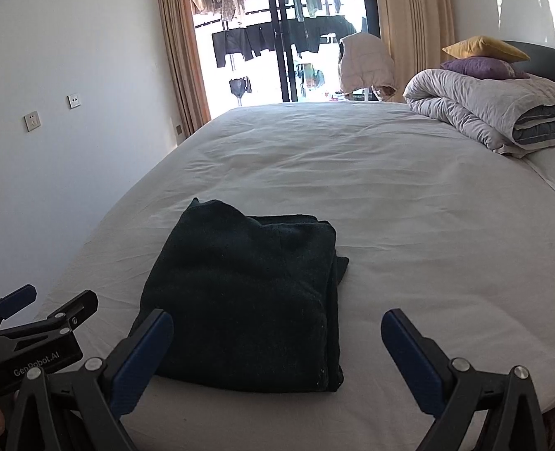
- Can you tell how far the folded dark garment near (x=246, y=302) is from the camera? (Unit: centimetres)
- Roughly 29 centimetres.
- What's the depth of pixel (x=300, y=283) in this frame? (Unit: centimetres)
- It's about 31 centimetres away.
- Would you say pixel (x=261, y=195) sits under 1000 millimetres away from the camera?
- yes
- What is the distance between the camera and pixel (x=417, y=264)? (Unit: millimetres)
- Maybe 313 millimetres.
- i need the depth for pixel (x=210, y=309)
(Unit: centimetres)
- 29 centimetres.
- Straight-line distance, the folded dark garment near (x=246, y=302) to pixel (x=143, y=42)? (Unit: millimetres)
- Roughly 2029 millimetres.
